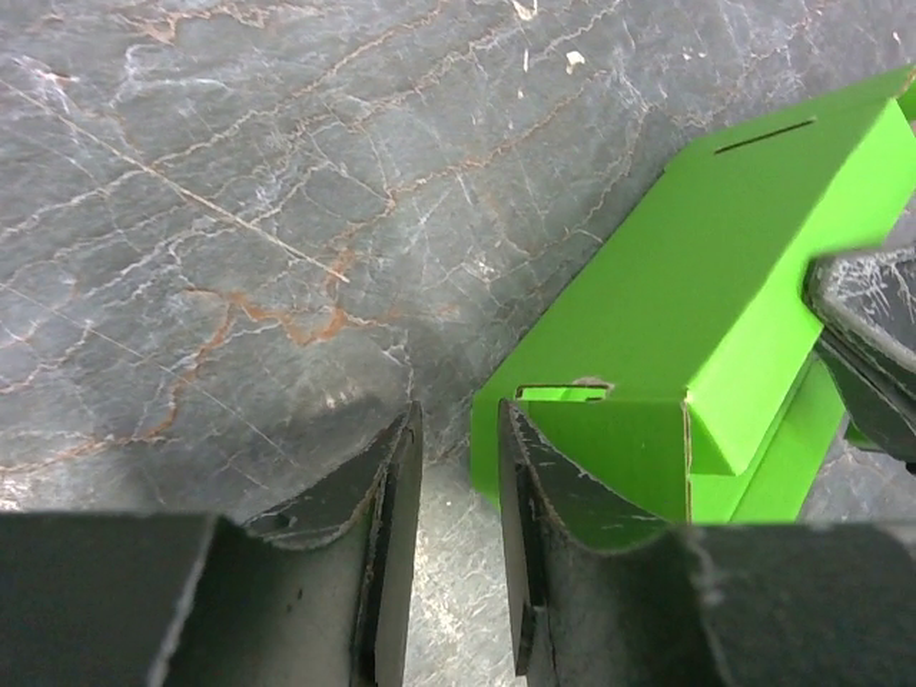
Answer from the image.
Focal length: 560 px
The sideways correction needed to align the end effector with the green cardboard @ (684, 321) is 0.051 m right.
